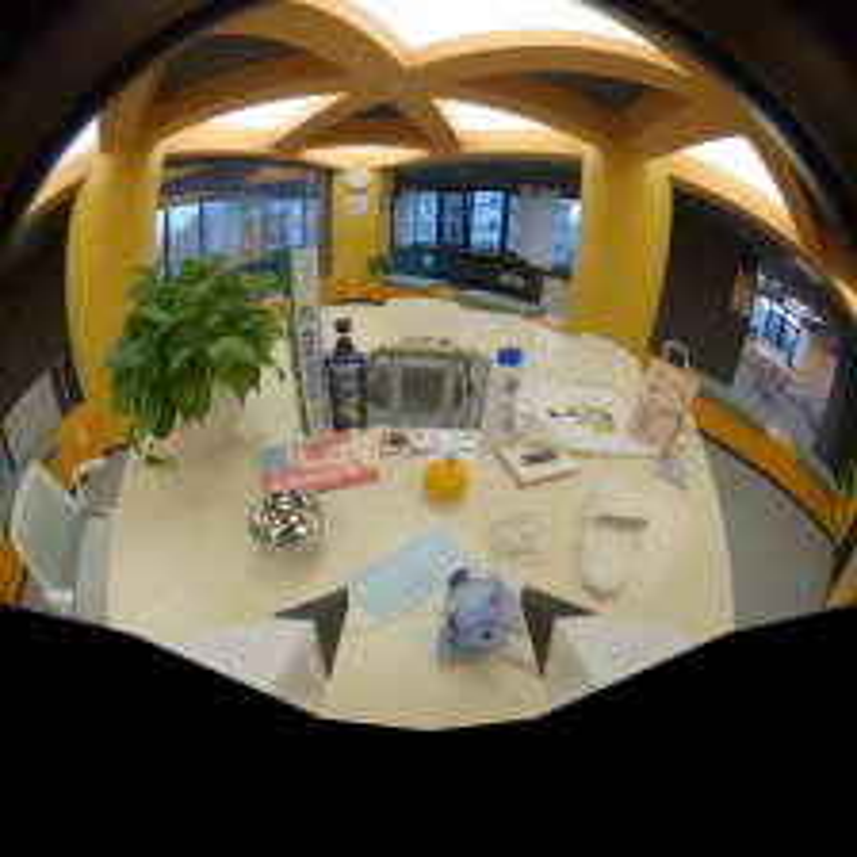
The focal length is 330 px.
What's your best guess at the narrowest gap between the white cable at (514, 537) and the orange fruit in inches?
about 2.9 in
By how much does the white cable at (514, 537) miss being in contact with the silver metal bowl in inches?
about 9.5 in
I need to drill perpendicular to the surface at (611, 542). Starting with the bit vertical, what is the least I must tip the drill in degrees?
about 4 degrees
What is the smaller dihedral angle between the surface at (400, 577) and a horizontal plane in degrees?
about 0 degrees
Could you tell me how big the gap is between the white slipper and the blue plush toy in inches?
about 5.0 in
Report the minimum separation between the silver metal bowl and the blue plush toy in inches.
about 6.8 in
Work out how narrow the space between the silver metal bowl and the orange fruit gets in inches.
about 6.8 in
